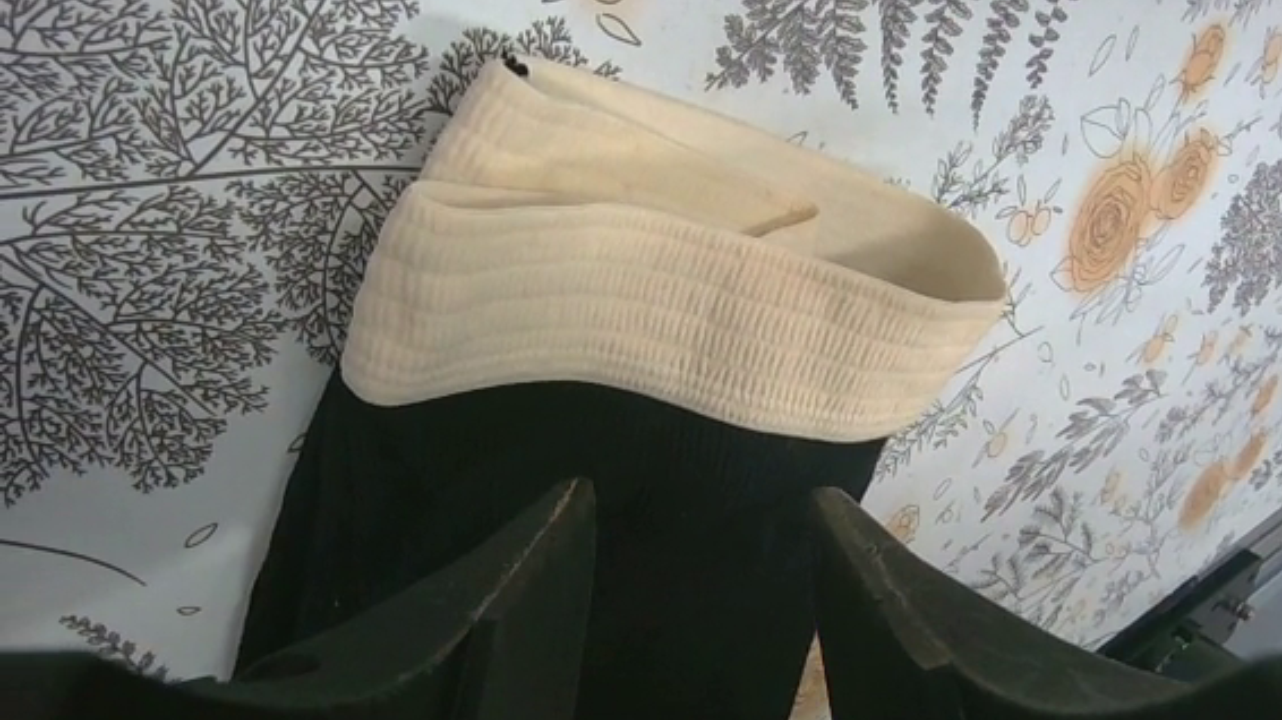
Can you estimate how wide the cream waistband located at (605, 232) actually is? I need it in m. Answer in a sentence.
The true width of the cream waistband located at (605, 232) is 0.054 m.

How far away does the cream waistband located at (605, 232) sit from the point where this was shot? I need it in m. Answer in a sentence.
Relative to the camera, the cream waistband located at (605, 232) sits at a depth of 0.147 m.

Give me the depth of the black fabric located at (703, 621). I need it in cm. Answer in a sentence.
The black fabric located at (703, 621) sits 21.2 cm from the camera.

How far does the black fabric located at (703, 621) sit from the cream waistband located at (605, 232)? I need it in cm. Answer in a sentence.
The segment joining the cream waistband located at (605, 232) and the black fabric located at (703, 621) has a length of 10.5 cm.

